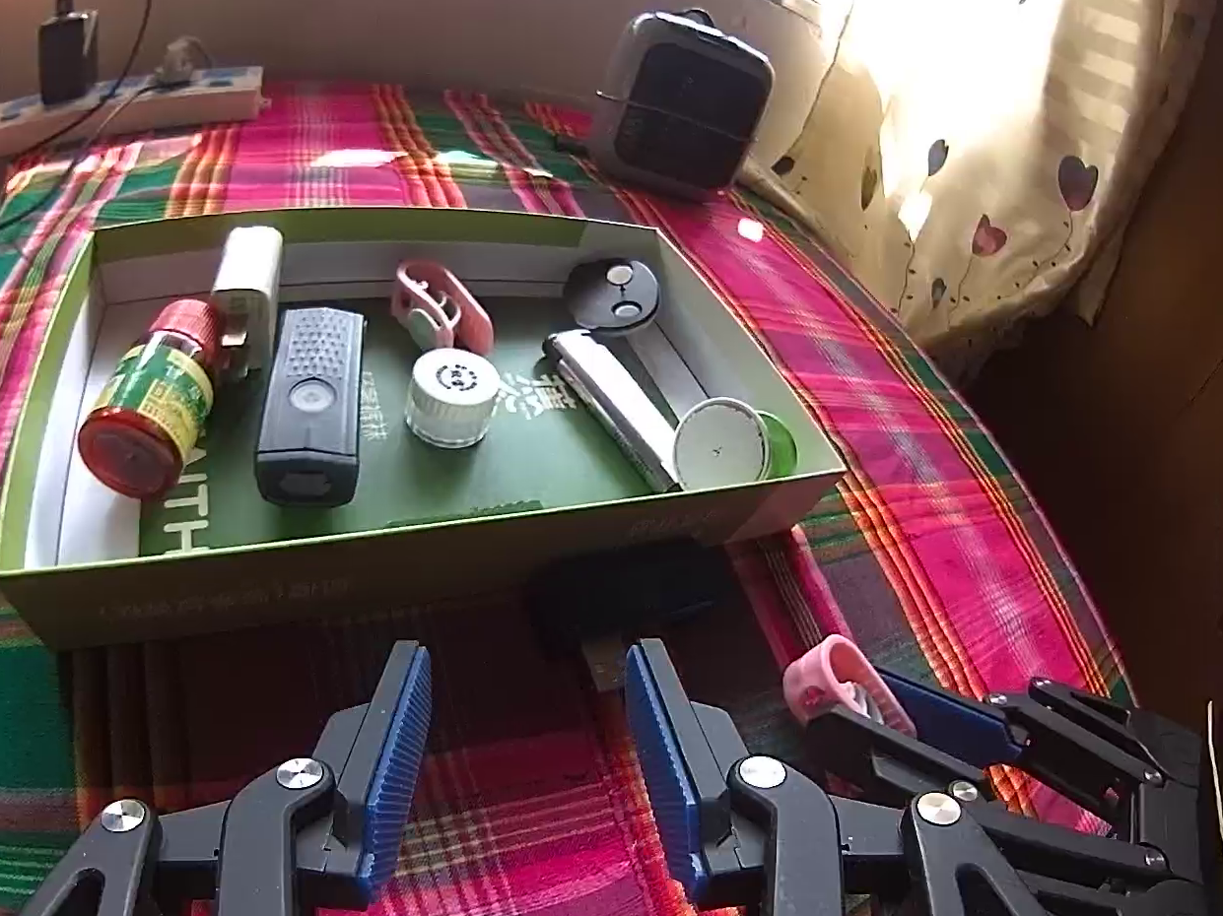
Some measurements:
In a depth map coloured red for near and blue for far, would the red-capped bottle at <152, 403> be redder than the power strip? yes
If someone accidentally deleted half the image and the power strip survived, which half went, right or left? right
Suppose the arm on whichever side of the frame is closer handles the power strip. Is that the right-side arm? no
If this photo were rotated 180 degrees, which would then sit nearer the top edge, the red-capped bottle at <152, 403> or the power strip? the red-capped bottle
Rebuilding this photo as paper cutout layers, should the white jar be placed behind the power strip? no
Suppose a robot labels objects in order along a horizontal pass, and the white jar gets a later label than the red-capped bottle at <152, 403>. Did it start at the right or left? left
